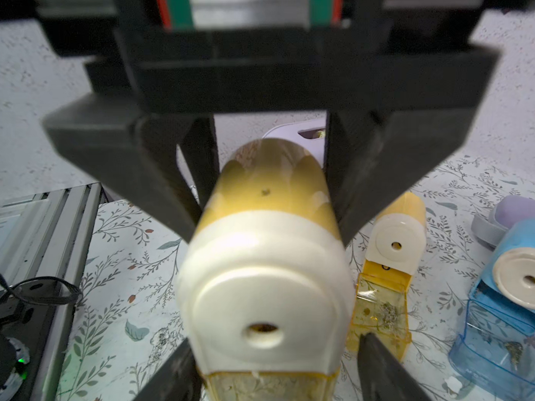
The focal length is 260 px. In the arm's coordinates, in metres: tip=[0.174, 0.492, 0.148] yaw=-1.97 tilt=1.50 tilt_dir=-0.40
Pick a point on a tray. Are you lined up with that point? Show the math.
Tray: at (269, 394)
Going straight down, the gripper lands at: (282, 352)
Gap right in the image ≈ -0.005 m
Gap up in the image ≈ -0.012 m
Image right, in the arm's axes = (cos(yaw), sin(yaw)) = (cos(-1.97), sin(-1.97)) = (-0.389, -0.921)
Image up, in the arm's axes = (-sin(yaw), cos(yaw)) = (0.921, -0.389)
Move = gap right × image right + gap up × image up = -0.005 × (-0.389, -0.921) + (-0.012) × (0.921, -0.389) = (-0.009, 0.009) m
Goal = tip + move = (0.174, 0.492) + (-0.009, 0.009) = (0.165, 0.501) m
Distance to move = √((-0.009)² + 0.009²) = 0.013 m
Lined up (within 0.02 m)? 0.013 < 0.02, so yes
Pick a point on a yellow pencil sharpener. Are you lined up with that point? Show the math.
Yellow pencil sharpener: at (263, 236)
Going straight down, the gripper lands at: (282, 352)
Gap right in the image ≈ -0.003 m
Gap up in the image ≈ -0.012 m, after correcting for the viewing angle (in raw pixels, the point is above the landing spot)
Image right, in the arm's axes = (cos(yaw), sin(yaw)) = (cos(-1.97), sin(-1.97)) = (-0.389, -0.921)
Image up, in the arm's axes = (-sin(yaw), cos(yaw)) = (0.921, -0.389)
Move = gap right × image right + gap up × image up = -0.003 × (-0.389, -0.921) + (-0.012) × (0.921, -0.389) = (-0.010, 0.007) m
Goal = tip + move = (0.174, 0.492) + (-0.010, 0.007) = (0.164, 0.499) m
Distance to move = √((-0.010)² + 0.007²) = 0.012 m
Lined up (within 0.02 m)? 0.012 < 0.02, so yes
